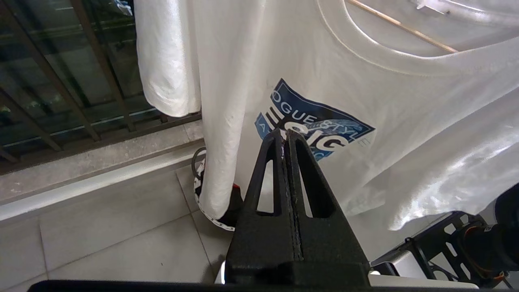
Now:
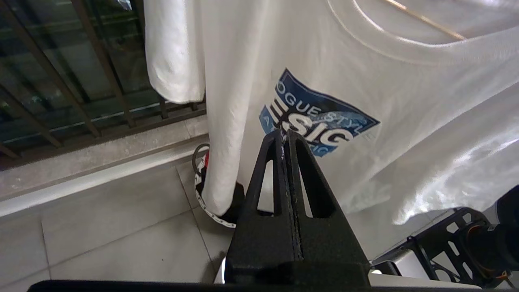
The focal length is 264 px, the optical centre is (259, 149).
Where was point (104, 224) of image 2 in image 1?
[103, 228]
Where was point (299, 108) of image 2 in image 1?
[295, 116]
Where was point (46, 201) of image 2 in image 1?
[45, 205]
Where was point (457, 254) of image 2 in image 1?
[455, 255]
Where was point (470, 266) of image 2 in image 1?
[467, 267]
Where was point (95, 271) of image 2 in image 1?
[94, 274]
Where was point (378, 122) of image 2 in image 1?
[373, 129]
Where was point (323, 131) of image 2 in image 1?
[319, 137]
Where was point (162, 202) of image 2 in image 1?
[161, 206]
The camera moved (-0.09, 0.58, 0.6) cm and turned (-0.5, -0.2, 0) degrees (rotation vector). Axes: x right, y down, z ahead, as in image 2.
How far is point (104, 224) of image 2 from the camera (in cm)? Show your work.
Same point in image 1: (103, 228)
Lens distortion: small
Corrected for the turn = (103, 228) rotated by (0.5, 0.2, 0) degrees = (105, 225)
Disparity in x = 105 − 104 = 1 px, too small to triangulate
Depth by eye ≈ 101.5 cm
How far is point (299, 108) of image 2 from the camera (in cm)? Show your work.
Same point in image 1: (295, 116)
Lens distortion: small
Corrected for the turn = (295, 116) rotated by (0.5, 0.2, 0) degrees = (296, 114)
Disparity in y = 114 − 108 = 6 px, too small to triangulate
Depth by eye ≈ 33.7 cm
